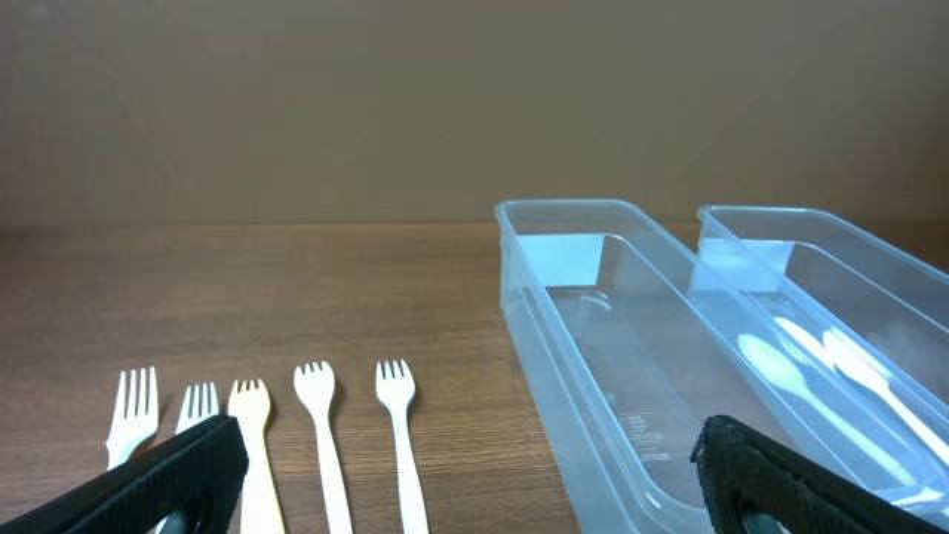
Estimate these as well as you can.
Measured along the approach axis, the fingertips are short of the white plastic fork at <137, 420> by 16.9 cm.
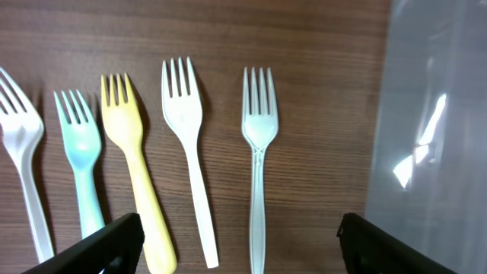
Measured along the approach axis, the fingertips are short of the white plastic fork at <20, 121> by 9.1 cm.
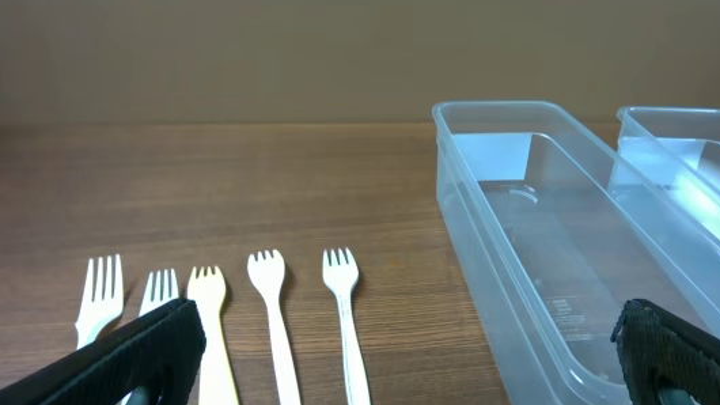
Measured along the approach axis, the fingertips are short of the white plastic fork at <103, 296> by 17.9 cm.
